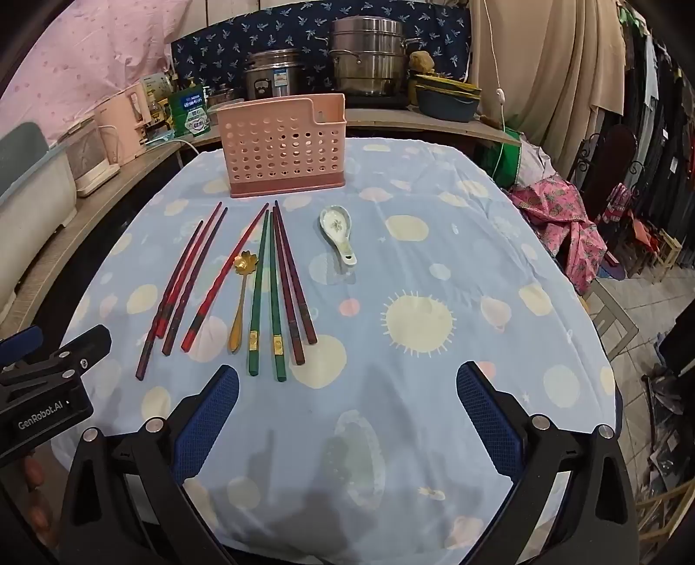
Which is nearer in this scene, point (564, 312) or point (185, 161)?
point (564, 312)

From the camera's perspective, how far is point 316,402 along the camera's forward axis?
0.186m

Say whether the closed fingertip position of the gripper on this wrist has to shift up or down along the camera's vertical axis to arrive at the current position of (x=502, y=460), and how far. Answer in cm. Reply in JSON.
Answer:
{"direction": "down", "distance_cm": 1.9}

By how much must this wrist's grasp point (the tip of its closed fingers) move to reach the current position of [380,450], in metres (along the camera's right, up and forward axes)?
(0.021, -0.073, 0.032)

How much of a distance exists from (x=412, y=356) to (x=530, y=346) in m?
0.122

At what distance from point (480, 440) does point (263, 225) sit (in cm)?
32.8

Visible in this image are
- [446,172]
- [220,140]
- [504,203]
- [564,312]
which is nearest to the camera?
[564,312]

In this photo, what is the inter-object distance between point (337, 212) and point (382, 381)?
0.218m

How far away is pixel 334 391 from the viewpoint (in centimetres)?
19.2

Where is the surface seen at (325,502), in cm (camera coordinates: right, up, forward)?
(-1.6, -13.8, 13.7)

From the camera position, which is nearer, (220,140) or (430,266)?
(430,266)

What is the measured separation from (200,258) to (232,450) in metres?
0.223

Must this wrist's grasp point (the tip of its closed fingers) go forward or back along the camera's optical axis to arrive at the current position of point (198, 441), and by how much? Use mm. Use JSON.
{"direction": "back", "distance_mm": 59}

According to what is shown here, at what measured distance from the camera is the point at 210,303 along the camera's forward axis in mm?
245

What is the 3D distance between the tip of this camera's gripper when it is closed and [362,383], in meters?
0.076

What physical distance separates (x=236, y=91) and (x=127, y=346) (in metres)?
1.203

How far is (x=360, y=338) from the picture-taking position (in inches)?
8.76

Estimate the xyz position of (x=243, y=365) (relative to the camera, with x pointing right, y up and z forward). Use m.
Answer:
(-0.087, -0.060, 0.204)

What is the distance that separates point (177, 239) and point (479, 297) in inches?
15.09

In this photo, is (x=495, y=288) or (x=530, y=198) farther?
(x=530, y=198)

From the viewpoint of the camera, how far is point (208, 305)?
0.794 ft

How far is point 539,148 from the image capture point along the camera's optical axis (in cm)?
83.2

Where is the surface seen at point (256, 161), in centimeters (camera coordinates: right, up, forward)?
(-13.4, 19.0, 34.3)

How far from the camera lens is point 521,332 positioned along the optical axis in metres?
0.222

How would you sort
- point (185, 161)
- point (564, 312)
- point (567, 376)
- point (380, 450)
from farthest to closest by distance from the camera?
1. point (185, 161)
2. point (564, 312)
3. point (567, 376)
4. point (380, 450)

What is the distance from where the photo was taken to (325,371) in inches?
8.00

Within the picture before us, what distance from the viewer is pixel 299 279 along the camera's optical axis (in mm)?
267
